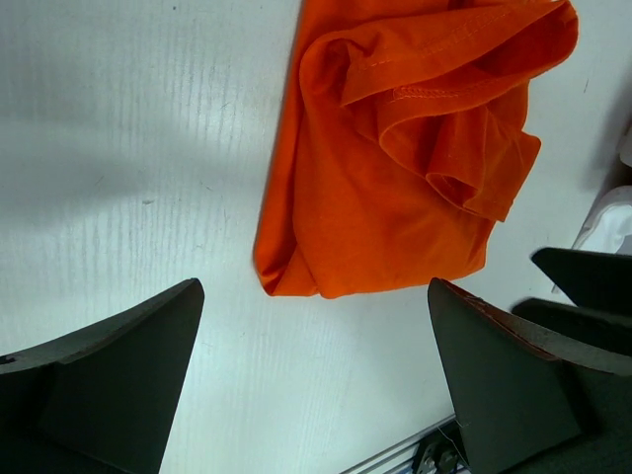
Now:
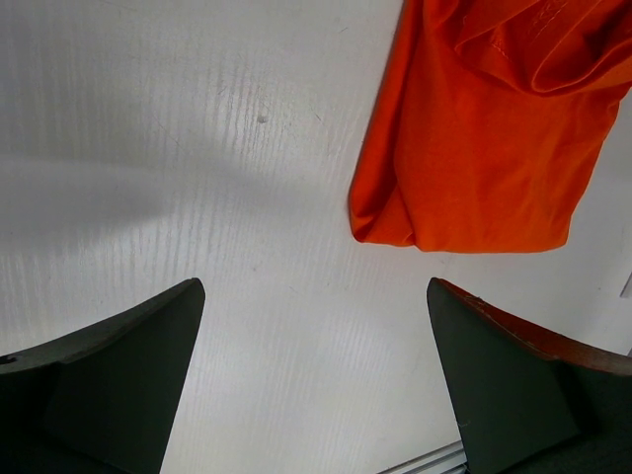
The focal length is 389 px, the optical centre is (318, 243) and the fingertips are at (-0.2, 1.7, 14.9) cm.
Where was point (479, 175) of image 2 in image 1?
[381, 227]
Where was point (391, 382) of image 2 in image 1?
[324, 406]
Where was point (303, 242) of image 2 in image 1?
[211, 303]
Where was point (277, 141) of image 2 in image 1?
[169, 218]
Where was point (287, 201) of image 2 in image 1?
[189, 269]
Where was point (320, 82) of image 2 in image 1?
[206, 155]
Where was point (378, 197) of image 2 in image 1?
[282, 254]
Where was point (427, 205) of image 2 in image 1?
[329, 261]
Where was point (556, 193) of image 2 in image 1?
[469, 228]
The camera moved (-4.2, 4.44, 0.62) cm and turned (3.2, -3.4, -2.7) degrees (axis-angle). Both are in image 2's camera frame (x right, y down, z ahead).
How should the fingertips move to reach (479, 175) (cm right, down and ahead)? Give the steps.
Match in image 1: (381, 227)
Lens distortion: small
Without the rotation = (381, 227) rotated by (-3.2, 3.4, 2.7) degrees = (405, 252)
Shift in y = 252 − 175 = 77 px
Pixels from centre = 252 − 243 = 9 px
Depth = (focal length × move down − pixels from centre × move ahead) / shift = (389 × 4.44 − 9 × 0.62) / 77 = (1727.16 − 5.58) / 77 = 1721.58 / 77 = 22.4 cm
Right of the camera = (x − centre x) × depth / focal length = (479 − 318) × 22.4 / 389 = 9.3 cm
Down from the camera = (y − centre y) × depth / focal length = (175 − 243) × 22.4 / 389 = -3.9 cm
From the fingertips = (right, down, depth) − fingertips = (9.3, -3.9, 22.4) − (-0.2, 1.7, 14.9) = (9.5, -5.6, 7.5) cm
Would closing now pinch that exact spot? no
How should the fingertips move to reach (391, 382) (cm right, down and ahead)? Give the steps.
Match in image 1: (324, 406)
Lens distortion: small
Without the rotation = (324, 406) rotated by (-3.2, 3.4, 2.7) degrees = (339, 433)
Shift in x = 339 − 391 = -52 px
Pixels from centre = 339 − 318 = 21 px
Depth = (focal length × move right − pixels from centre × move ahead) / shift = (389 × (-4.2) − 21 × 0.62) / (-52) = (-1633.8 − 13.02) / (-52) = -1646.82 / (-52) = 31.7 cm
Right of the camera ≈ 6.0 cm
Down from the camera ≈ 11.5 cm
From the fingertips = (right, down, depth) − fingertips = (6.0, 11.5, 31.7) − (-0.2, 1.7, 14.9) = (6.2, 9.8, 16.8) cm
Would closing now pinch that exact spot? no
